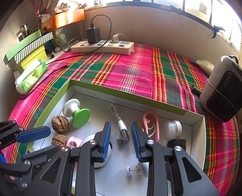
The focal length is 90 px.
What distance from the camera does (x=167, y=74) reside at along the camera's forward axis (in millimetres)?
215

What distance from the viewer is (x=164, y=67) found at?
236 millimetres

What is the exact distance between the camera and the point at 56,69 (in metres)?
0.24

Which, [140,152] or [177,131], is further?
[177,131]

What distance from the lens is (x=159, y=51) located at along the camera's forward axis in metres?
0.31

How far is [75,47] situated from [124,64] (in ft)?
0.78

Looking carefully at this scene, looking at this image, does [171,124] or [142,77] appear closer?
[171,124]

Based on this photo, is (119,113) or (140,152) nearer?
(140,152)

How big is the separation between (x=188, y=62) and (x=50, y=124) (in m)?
0.47

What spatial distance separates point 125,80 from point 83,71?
117 mm

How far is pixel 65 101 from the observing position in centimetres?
15.3

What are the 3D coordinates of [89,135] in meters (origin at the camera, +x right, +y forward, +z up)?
(-0.046, 0.124, -0.051)

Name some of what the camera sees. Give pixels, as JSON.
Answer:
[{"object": "white USB cable", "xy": [122, 129]}]

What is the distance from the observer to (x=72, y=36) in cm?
37.6

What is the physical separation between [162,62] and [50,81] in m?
0.34

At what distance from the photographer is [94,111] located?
0.15 metres

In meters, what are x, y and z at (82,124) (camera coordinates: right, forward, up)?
(-0.057, 0.128, -0.036)

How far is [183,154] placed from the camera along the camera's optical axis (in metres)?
0.05
